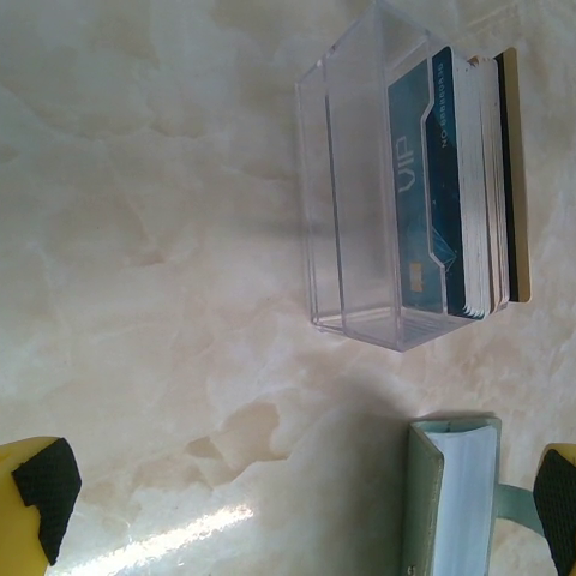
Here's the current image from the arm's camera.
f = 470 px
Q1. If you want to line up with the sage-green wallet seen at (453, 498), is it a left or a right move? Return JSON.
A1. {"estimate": "right"}

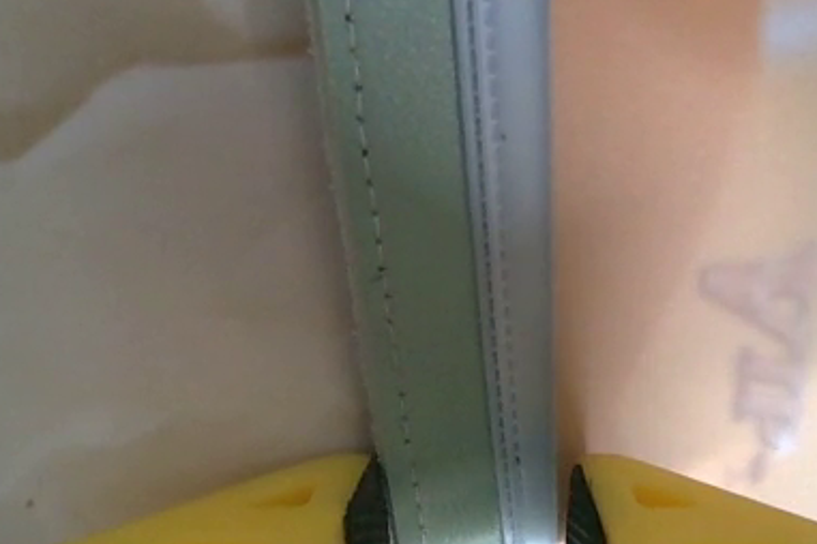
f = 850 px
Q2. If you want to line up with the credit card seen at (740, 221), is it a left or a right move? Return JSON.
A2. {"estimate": "right"}

